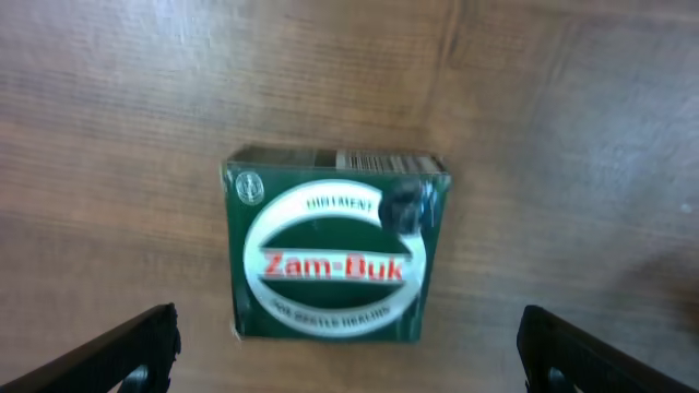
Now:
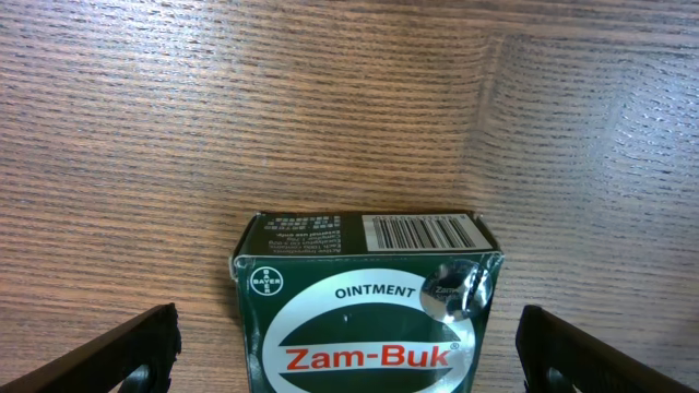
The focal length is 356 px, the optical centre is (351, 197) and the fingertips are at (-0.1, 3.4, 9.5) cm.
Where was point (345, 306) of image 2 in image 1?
[314, 215]
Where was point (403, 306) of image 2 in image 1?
[364, 220]
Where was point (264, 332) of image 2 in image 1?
[245, 232]
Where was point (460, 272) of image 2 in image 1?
[412, 188]
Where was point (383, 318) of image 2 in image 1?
[347, 228]
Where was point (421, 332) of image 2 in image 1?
[379, 244]
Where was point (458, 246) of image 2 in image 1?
[412, 171]
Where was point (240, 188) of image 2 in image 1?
[235, 119]
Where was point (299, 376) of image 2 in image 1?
[275, 281]
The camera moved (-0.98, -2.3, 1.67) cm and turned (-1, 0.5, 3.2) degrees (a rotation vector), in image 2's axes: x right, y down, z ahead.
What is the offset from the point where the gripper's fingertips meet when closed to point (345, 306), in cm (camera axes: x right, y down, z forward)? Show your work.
Same point in image 1: (314, 215)
Lens distortion: small
Corrected for the turn = (314, 215) rotated by (1, -0.5, -3.2) degrees = (312, 211)
Parallax in y = 211 - 306 = -95 px
Pixels from centre = 211 - 197 = 14 px
Depth = (focal length * move down - pixels from centre * move ahead) / parallax = (356 * (-2.3) - 14 * 1.67) / (-95) = (-818.8 - 23.38) / (-95) = -842.18 / (-95) = 8.9 cm
Right of the camera = (x - centre x) * depth / focal length = (345 - 351) * 8.9 / 356 = -0.2 cm
Down from the camera = (y - centre y) * depth / focal length = (306 - 197) * 8.9 / 356 = 2.7 cm
From the fingertips = (right, down, depth) - fingertips = (-0.2, 2.7, 8.9) - (-0.1, 3.4, 9.5) = (-0.1, -0.7, -0.6) cm
Between the fingers? yes
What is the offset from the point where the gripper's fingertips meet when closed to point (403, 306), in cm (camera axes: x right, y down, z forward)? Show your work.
Same point in image 1: (364, 220)
Lens distortion: small
Corrected for the turn = (364, 220) rotated by (1, -0.5, -3.2) degrees = (362, 213)
Parallax in y = 213 - 306 = -93 px
Pixels from centre = 213 - 197 = 16 px
Depth = (focal length * move down - pixels from centre * move ahead) / parallax = (356 * (-2.3) - 16 * 1.67) / (-93) = (-818.8 - 26.72) / (-93) = -845.52 / (-93) = 9.1 cm
Right of the camera = (x - centre x) * depth / focal length = (403 - 351) * 9.1 / 356 = 1.3 cm
Down from the camera = (y - centre y) * depth / focal length = (306 - 197) * 9.1 / 356 = 2.8 cm
From the fingertips = (right, down, depth) - fingertips = (1.3, 2.8, 9.1) - (-0.1, 3.4, 9.5) = (1.4, -0.6, -0.4) cm
Between the fingers? yes
